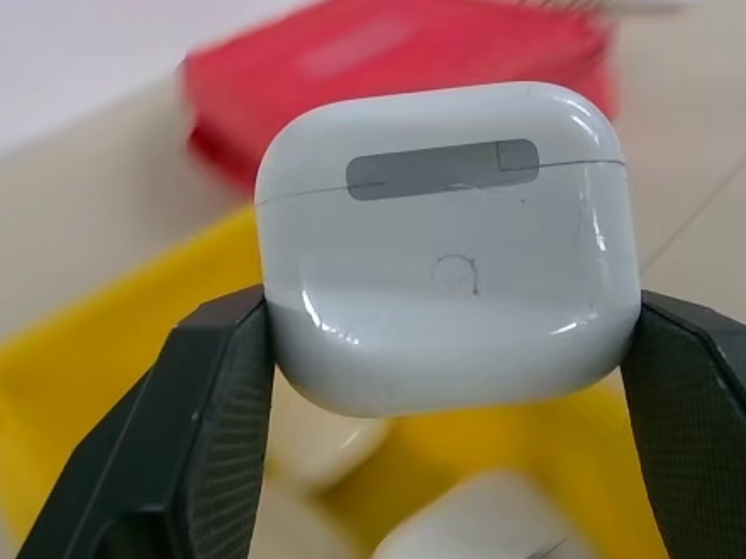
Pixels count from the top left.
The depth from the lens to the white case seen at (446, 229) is 4 in.
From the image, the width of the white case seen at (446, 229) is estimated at 2 in.
